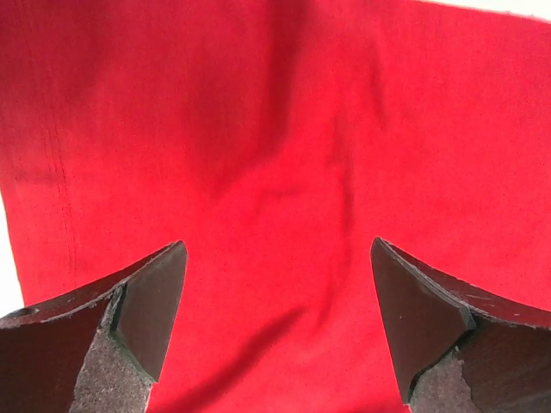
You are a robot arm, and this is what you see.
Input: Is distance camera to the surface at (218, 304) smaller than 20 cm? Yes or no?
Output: no
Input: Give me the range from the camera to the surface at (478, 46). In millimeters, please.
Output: 202 mm
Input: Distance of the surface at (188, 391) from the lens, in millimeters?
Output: 260 mm
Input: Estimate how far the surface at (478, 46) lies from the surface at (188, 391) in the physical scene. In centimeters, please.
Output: 31.3 cm
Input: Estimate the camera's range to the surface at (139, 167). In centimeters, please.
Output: 19.8 cm
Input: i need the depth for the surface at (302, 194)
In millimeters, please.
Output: 219 mm
